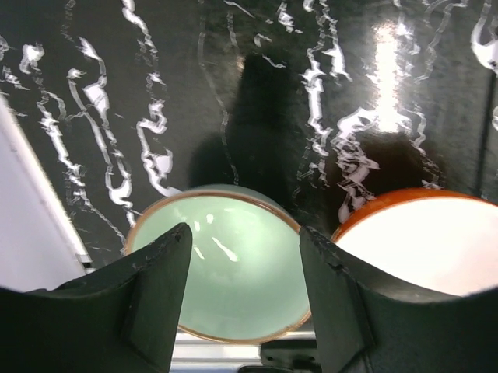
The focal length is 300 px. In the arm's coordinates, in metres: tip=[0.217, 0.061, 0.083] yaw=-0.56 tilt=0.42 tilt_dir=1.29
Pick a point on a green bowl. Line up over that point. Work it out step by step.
Green bowl: pixel (246, 295)
Where the gripper would land: (260, 170)
Error right in the picture ~ -0.003 m
Error up in the picture ~ -0.081 m
Picture right, in the arm's axes = (cos(yaw), sin(yaw)) = (cos(-0.56), sin(-0.56)) = (0.847, -0.531)
Picture up, in the arm's axes = (-sin(yaw), cos(yaw)) = (0.531, 0.847)
Move = error right * picture right + error up * picture up = -0.003 * (0.847, -0.531) + (-0.081) * (0.531, 0.847) = (-0.046, -0.067) m
Goal = tip + move = (0.217, 0.061) + (-0.046, -0.067) = (0.171, -0.006) m
Distance to move = sqrt((-0.046)**2 + (-0.067)**2) = 0.081 m
Lined up already (within 0.02 m)? 0.081 >= 0.02, so no
